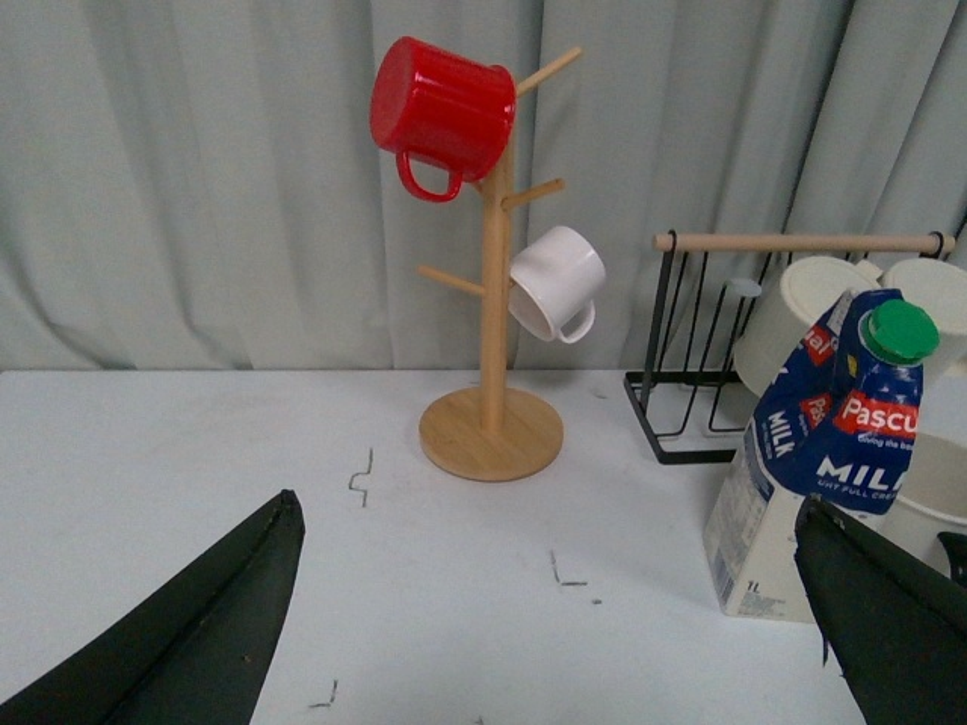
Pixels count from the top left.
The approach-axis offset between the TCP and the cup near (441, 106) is 30.1 cm.
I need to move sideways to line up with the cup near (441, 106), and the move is 3.2 cm left.
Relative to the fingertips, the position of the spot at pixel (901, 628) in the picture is lower.
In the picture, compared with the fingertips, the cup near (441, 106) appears higher.
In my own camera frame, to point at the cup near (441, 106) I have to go up.
